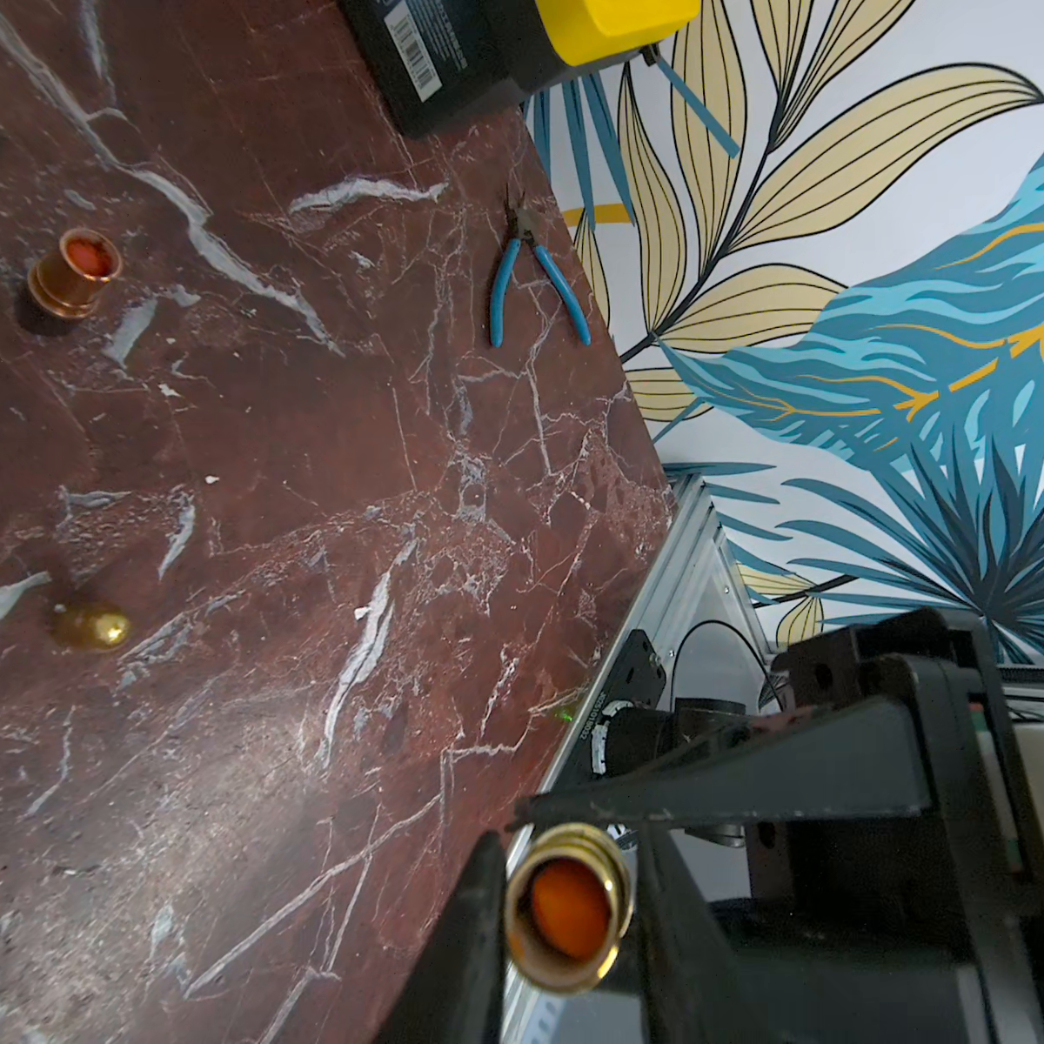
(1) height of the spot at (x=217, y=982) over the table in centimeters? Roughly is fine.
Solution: 0
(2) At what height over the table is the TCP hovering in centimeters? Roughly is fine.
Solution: 24
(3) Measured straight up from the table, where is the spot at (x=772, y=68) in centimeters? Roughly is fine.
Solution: 18
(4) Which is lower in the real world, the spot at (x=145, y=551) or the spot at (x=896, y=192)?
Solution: spot at (x=145, y=551)
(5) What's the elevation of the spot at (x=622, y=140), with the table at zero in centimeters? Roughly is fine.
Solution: 5
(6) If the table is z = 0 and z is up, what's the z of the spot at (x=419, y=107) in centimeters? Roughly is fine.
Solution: 3
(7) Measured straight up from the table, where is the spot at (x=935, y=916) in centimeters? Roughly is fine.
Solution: 28
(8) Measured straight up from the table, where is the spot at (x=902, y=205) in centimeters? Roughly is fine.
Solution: 25
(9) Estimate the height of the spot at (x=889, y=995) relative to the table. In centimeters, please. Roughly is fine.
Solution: 28
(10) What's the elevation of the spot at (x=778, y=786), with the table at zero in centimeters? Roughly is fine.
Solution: 26
